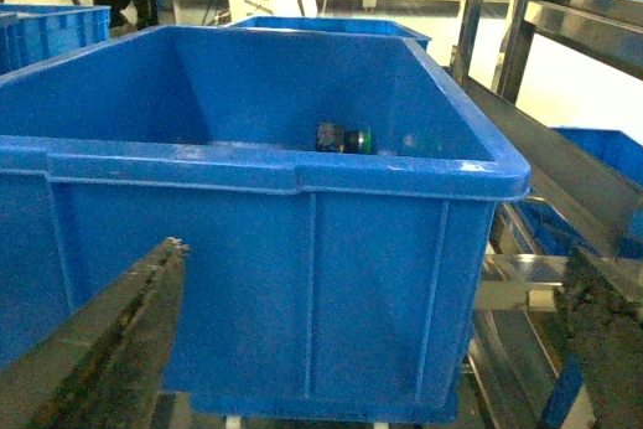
Q1. How does the arm need to move the fingertips, in the gripper frame, to reach the big blue crate at [333, 264] (cm)? Just the number. Count left and up and forward as positive.
A1. 0.6, -12.0, 12.2

